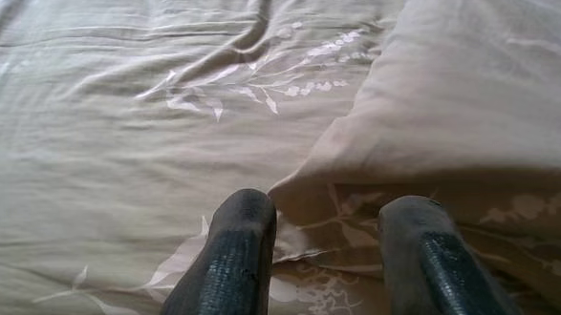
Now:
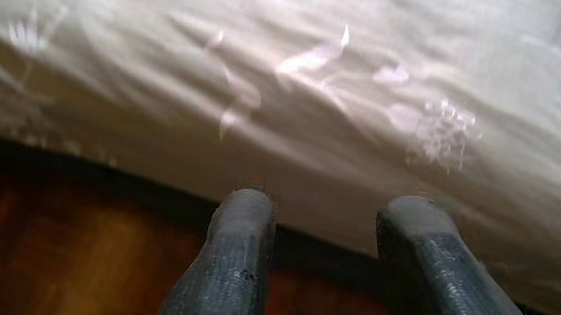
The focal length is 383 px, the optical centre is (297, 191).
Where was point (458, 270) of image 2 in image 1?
on the gripper
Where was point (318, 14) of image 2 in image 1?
[175, 213]
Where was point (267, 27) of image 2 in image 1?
[130, 243]
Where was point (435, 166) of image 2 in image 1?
out of view
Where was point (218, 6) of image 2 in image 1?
[79, 238]
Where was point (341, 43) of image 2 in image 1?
[203, 235]
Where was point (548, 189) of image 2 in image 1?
hidden
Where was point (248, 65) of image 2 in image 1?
[121, 290]
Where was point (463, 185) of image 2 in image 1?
out of view
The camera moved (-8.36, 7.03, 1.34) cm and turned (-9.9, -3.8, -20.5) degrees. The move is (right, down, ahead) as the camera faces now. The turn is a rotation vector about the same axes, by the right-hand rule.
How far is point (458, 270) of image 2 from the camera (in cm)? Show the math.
Same point in image 1: it moves with the camera, so can't triangulate
Depth by eye ≈ 6.4 cm
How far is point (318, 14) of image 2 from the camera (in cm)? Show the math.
Same point in image 1: (175, 213)
Lens distortion: small
Corrected for the turn = (175, 213) rotated by (9.9, 3.8, 20.5) degrees = (212, 109)
Disparity in x = 212 − 318 = -106 px
Pixels from centre = 212 − 297 = -85 px
Depth = (focal length × move right − pixels from centre × move ahead) ÷ disparity = (383 × (-8.36) − (-85) × 1.34) ÷ (-106) = (-3201.88 − (-113.9)) ÷ (-106) = -3087.98 ÷ (-106) = 29.1 cm
